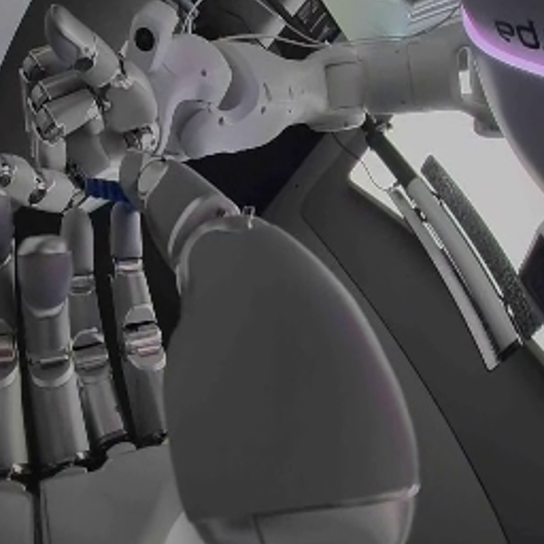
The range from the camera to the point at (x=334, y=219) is 223.6 cm.
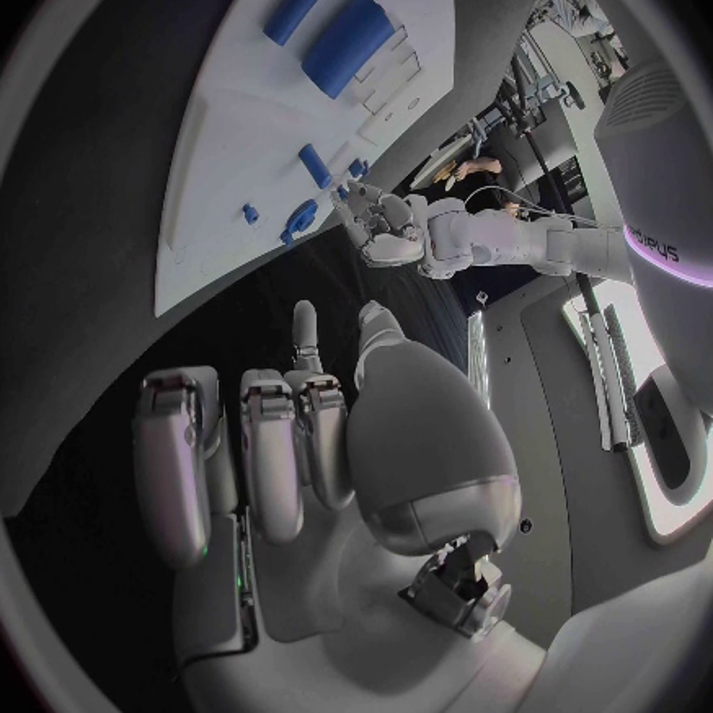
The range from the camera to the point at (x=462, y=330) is 241.3 cm.
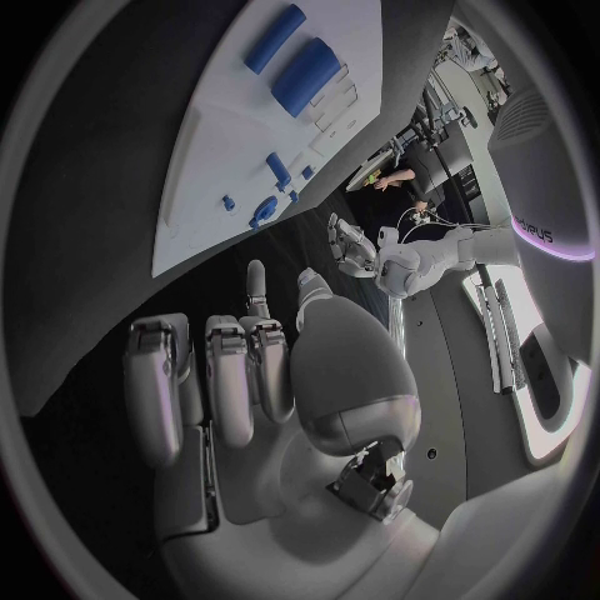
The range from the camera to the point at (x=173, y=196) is 11.9 cm.
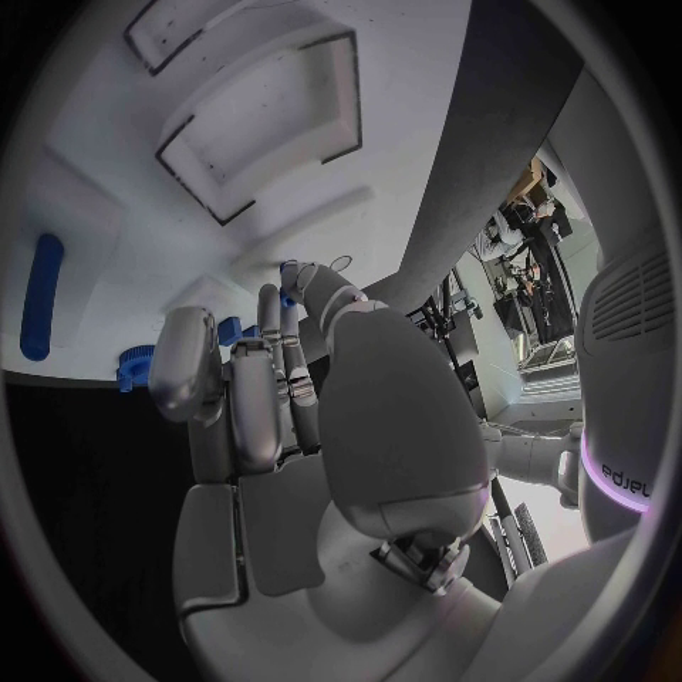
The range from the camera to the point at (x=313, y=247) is 13.1 cm.
